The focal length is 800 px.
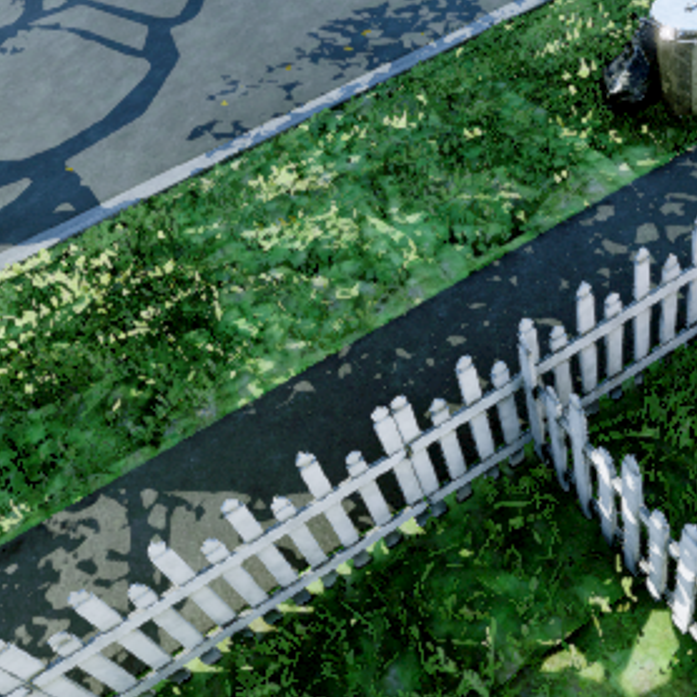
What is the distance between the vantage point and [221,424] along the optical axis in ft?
18.5

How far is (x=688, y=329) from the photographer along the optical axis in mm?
4801

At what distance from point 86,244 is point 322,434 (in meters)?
3.11

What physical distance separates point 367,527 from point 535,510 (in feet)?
3.24

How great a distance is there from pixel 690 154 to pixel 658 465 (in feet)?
8.89

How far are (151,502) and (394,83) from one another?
4.56 metres

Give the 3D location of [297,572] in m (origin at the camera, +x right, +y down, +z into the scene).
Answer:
(-0.27, 1.24, 4.90)

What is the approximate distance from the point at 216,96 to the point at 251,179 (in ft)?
5.50

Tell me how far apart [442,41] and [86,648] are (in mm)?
6364

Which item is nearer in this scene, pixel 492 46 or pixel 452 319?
pixel 452 319

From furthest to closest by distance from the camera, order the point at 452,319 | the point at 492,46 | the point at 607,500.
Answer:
the point at 492,46
the point at 452,319
the point at 607,500

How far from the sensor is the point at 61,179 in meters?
8.03

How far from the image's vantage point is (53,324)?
6.71 metres

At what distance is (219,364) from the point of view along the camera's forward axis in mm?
5910

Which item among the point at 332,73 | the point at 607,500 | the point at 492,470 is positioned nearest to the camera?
the point at 607,500

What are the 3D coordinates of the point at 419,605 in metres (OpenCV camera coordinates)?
(0.41, 1.33, 4.55)

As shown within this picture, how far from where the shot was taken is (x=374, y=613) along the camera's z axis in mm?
4599

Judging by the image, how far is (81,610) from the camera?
3.86 meters

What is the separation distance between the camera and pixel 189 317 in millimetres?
6318

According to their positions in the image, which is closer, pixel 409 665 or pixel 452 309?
pixel 409 665

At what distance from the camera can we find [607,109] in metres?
6.46

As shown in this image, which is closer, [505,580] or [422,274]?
[505,580]

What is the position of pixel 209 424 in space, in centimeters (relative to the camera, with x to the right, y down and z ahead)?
(-91, 47, 567)
